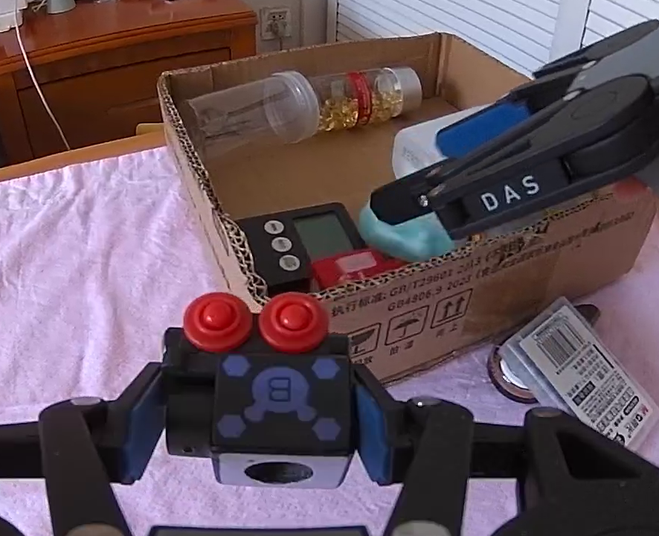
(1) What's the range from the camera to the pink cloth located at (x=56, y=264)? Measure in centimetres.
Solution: 32
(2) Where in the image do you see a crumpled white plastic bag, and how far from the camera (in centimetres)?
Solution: no crumpled white plastic bag in this image
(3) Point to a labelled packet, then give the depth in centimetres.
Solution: (x=588, y=385), 25 centimetres
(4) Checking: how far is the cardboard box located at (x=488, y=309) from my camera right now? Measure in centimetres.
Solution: 26
